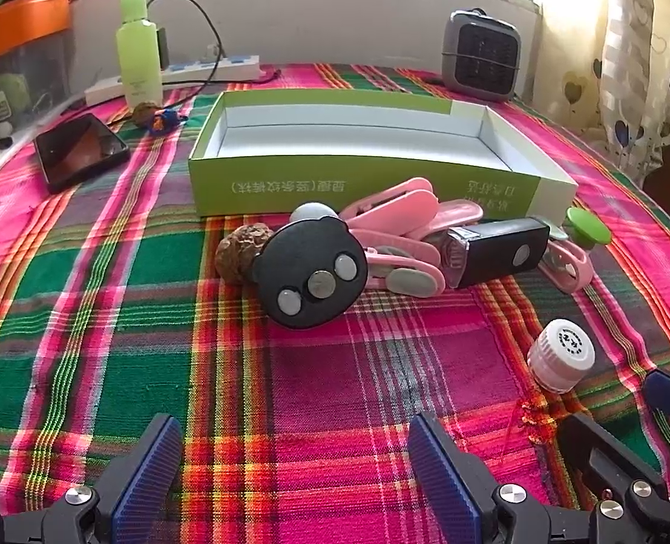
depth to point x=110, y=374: 12.2 cm
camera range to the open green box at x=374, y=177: 19.4 cm
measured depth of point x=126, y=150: 25.7 cm
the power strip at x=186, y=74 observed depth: 42.8 cm
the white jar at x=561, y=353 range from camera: 12.6 cm
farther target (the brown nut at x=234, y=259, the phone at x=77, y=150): the phone
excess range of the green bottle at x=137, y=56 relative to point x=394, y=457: 21.0 cm
